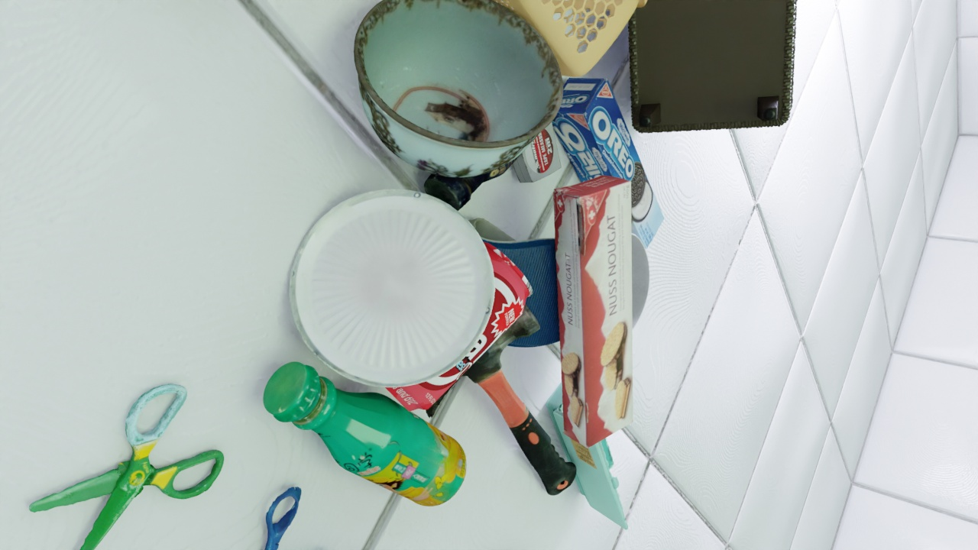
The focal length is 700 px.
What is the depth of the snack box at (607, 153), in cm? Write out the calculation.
Edges: (576, 78), (645, 246)
Physical span ≈ 21.1 cm
Span in pixels = sqrt((645 - 576)^2 + (246 - 78)^2) = 182 px
Depth = focal length * physical span / span in pixels = 700 * 21.1 / 182 = 81.2 cm
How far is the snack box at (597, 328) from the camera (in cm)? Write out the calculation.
Edges: (593, 177), (592, 445)
Physical span ≈ 26.9 cm
Span in pixels = sqrt((593 - 592)^2 + (445 - 177)^2) = 268 px
Depth = focal length * physical span / span in pixels = 700 * 26.9 / 268 = 70.3 cm
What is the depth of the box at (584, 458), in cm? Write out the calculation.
Edges: (560, 385), (615, 523)
Physical span ≈ 18.5 cm
Span in pixels = sqrt((615 - 560)^2 + (523 - 385)^2) = 149 px
Depth = focal length * physical span / span in pixels = 700 * 18.5 / 149 = 86.9 cm
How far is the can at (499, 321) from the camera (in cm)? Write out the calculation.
Edges: (508, 258), (407, 410)
Physical span ≈ 15.3 cm
Span in pixels = sqrt((508 - 407)^2 + (410 - 258)^2) = 182 px
Depth = focal length * physical span / span in pixels = 700 * 15.3 / 182 = 58.8 cm
